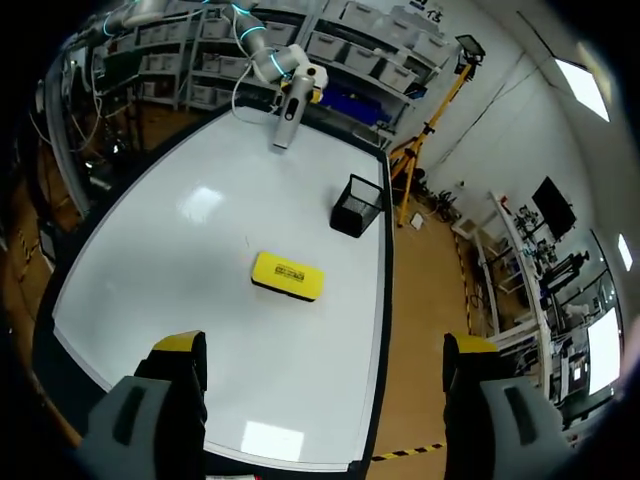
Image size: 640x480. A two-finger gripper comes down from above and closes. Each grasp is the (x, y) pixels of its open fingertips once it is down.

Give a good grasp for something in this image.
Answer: [[278, 302], [295, 260]]

